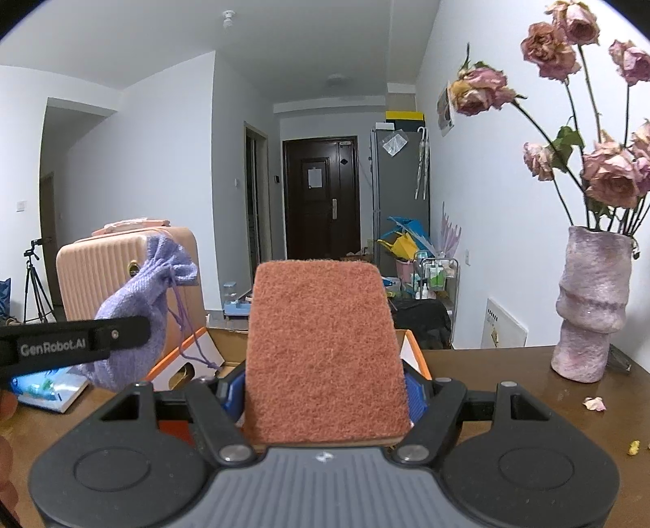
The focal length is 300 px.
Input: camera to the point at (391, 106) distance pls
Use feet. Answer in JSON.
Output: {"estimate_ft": 10.1}
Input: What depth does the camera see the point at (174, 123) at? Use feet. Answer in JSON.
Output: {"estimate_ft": 7.7}
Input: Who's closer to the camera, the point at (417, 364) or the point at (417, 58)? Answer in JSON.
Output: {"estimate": "point at (417, 364)"}
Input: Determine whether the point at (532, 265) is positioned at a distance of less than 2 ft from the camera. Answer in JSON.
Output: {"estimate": false}
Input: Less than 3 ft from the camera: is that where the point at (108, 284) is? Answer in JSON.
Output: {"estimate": true}
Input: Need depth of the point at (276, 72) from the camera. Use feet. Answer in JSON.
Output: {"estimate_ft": 9.4}
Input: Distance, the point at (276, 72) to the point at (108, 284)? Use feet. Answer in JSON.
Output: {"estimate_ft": 11.7}
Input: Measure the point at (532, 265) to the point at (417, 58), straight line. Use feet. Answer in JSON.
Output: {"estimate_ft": 8.5}
